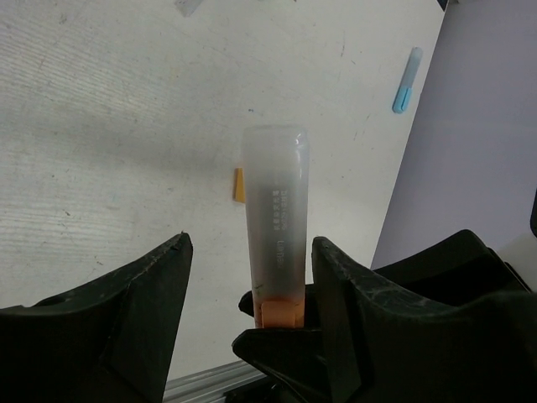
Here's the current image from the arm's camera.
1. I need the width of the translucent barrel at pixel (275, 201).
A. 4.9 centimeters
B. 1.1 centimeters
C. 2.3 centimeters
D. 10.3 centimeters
C
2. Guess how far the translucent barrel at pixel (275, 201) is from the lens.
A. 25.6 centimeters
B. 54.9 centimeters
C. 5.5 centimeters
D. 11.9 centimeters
D
